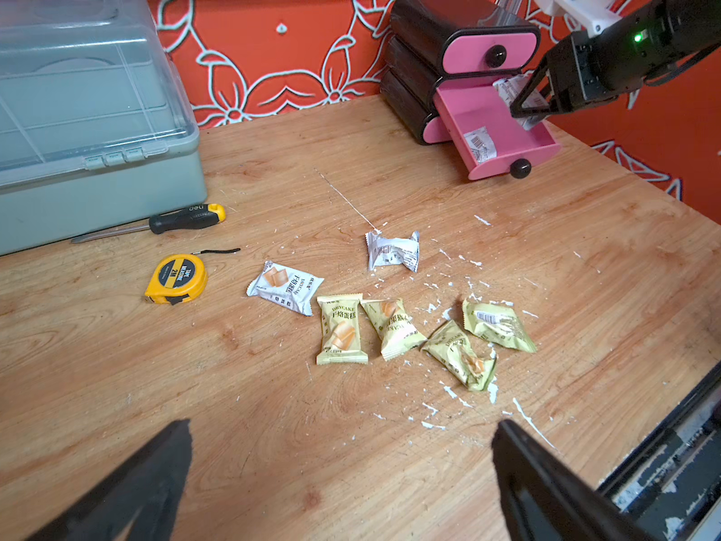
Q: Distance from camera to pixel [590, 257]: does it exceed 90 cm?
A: no
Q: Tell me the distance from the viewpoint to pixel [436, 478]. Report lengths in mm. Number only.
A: 281
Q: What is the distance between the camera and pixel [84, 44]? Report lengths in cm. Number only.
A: 26
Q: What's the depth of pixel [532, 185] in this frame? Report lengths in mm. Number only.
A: 552
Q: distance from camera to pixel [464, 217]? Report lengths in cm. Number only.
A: 49
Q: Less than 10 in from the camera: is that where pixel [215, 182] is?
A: no
